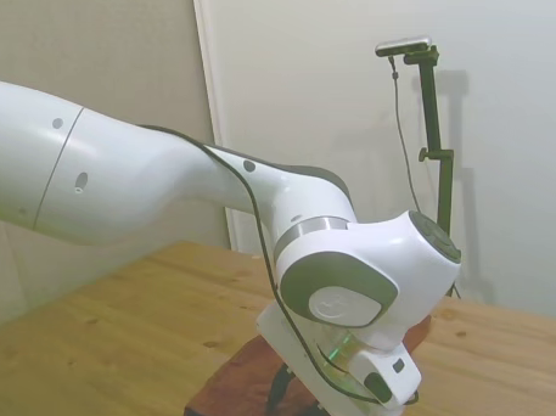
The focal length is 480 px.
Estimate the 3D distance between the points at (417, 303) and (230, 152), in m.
0.237
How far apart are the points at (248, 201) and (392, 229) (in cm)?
15.3
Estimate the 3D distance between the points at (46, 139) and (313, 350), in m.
0.383
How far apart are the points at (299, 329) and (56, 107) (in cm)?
37.1
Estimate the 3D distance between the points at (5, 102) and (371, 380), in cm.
42.5
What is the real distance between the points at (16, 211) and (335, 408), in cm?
40.7
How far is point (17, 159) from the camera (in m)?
0.337
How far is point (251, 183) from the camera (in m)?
0.503
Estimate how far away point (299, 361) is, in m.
0.573
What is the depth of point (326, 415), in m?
0.566
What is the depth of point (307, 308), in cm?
43.5
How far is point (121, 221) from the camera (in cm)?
37.0
